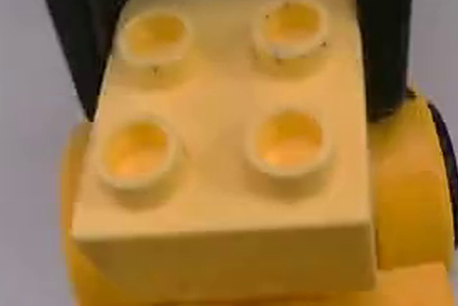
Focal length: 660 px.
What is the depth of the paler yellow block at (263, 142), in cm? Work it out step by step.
True span ≈ 3.1 cm
Endpoints: (88, 149), (366, 138)
Span in the image = √((366 − 88)² + (149 − 138)²) = 278 px
Depth = focal length × true span / span in the image = 660 × 3.1 / 278 = 7.4 cm
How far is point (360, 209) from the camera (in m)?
0.07
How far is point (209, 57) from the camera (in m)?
0.08
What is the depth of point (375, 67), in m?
0.08
